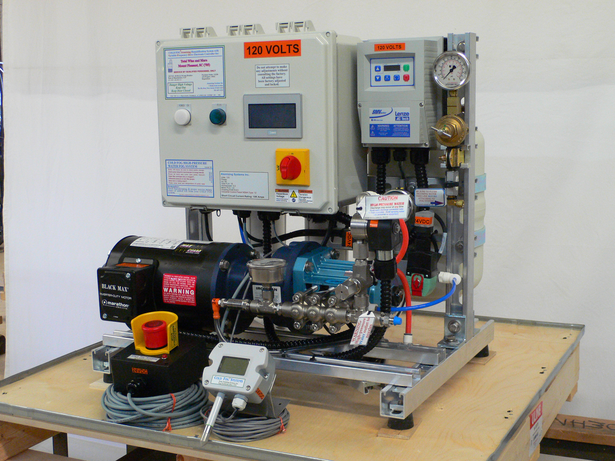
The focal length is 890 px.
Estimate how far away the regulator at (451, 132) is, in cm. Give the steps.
Endpoints: (431, 128), (467, 128)
Real size: about 6.4 cm
Size in the image = 467 - 431 = 36 px
Distance from the camera = focal length * real size / size in the image = 890 * 6.4 / 36 = 158.2 cm
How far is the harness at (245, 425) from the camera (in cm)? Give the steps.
Endpoints: (200, 415), (289, 416)
Real size: about 14.4 cm
Size in the image = sqrt((289 - 200)^2 + (416 - 415)^2) = 89 px
Distance from the camera = focal length * real size / size in the image = 890 * 14.4 / 89 = 144.0 cm
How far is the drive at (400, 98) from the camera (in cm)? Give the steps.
Endpoints: (400, 38), (400, 146)
Real size: about 19.7 cm
Size in the image = 146 - 38 = 108 px
Distance from the camera = focal length * real size / size in the image = 890 * 19.7 / 108 = 162.3 cm
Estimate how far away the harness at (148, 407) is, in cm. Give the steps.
Endpoints: (101, 405), (208, 400)
Real size: about 18.1 cm
Size in the image = sqrt((208 - 101)^2 + (405 - 400)^2) = 107 px
Distance from the camera = focal length * real size / size in the image = 890 * 18.1 / 107 = 150.6 cm
